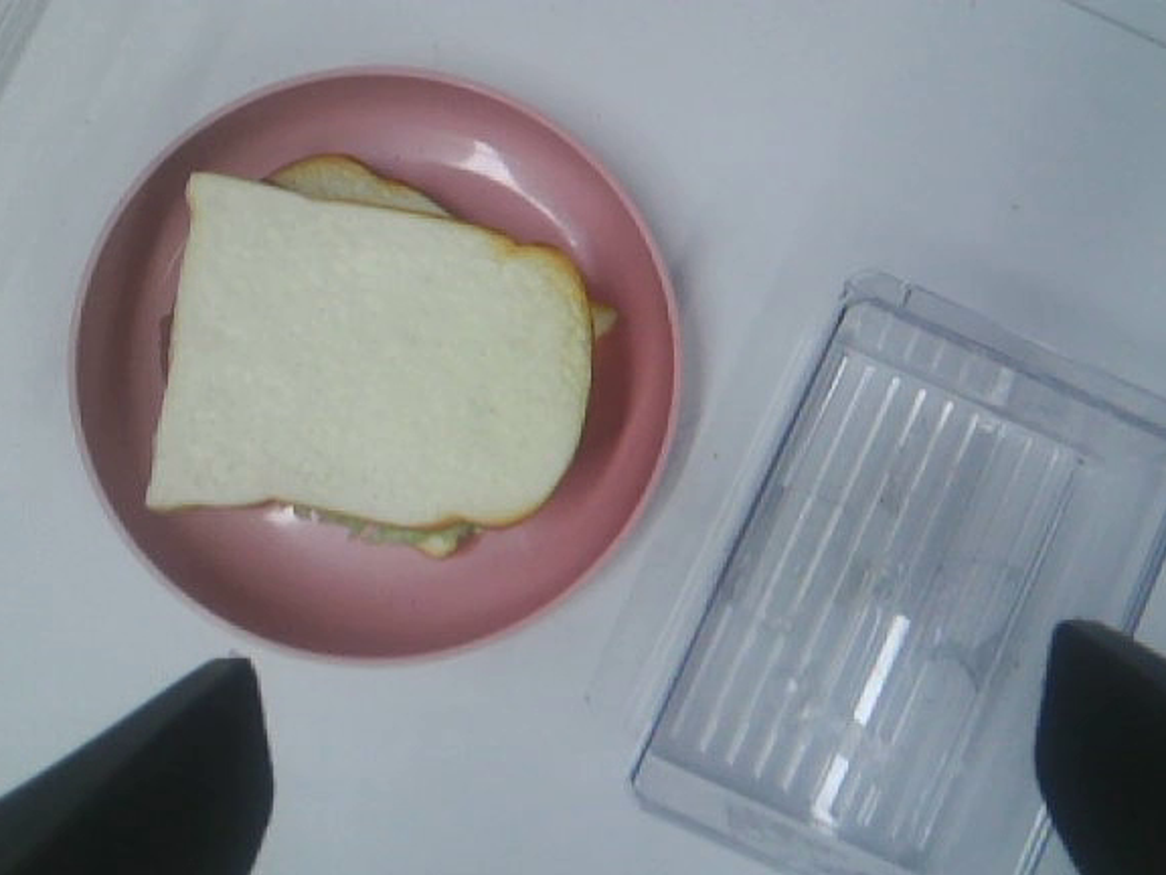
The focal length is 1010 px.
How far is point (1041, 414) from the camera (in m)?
0.385
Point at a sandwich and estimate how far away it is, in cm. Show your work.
Position in the image: (371, 365)
Endpoints: (172, 321), (589, 392)
Size in the image = √((589 − 172)² + (392 − 321)²) = 423 px
Actual size ≈ 13.4 cm
Depth = focal length × actual size ÷ size in the image = 1010 × 13.4 ÷ 423 = 32.0 cm
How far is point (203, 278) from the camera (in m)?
0.322
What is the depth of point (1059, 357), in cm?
34.3
